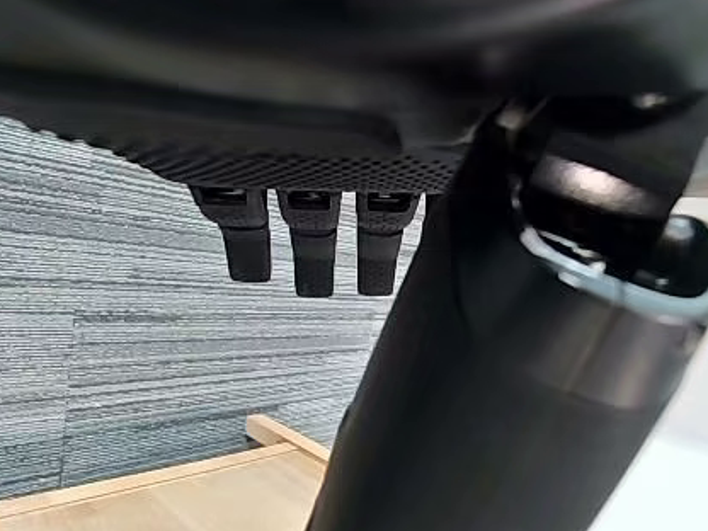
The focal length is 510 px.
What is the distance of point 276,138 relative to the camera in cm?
7.0

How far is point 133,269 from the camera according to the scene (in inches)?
24.11

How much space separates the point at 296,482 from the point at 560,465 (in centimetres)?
50.3

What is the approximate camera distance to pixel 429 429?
0.069 m

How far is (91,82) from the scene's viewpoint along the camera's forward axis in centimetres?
5.8

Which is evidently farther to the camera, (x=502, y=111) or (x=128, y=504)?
(x=128, y=504)

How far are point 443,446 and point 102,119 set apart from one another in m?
0.061

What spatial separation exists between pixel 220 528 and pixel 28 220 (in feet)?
1.186

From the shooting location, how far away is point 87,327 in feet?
1.921

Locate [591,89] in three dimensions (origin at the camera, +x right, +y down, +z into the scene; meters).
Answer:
(0.026, -0.019, 0.058)

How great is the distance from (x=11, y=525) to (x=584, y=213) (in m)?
0.513

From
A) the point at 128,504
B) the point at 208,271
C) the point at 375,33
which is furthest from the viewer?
the point at 208,271

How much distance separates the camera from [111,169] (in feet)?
1.912

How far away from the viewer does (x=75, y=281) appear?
22.56 inches

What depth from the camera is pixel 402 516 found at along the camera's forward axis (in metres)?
0.074

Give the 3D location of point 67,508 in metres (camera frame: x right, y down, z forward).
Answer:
(-0.246, 0.209, 0.441)

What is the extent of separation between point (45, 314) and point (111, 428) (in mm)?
160

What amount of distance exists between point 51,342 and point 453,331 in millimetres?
608

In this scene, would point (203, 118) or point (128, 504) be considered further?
point (128, 504)

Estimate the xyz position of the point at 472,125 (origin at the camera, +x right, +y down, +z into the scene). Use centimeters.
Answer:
(1.5, -1.7, 6.4)

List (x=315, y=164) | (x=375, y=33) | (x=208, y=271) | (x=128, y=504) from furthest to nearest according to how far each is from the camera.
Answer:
(x=208, y=271) > (x=128, y=504) > (x=315, y=164) > (x=375, y=33)

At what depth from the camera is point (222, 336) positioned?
0.699 metres

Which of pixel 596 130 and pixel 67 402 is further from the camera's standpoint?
pixel 67 402
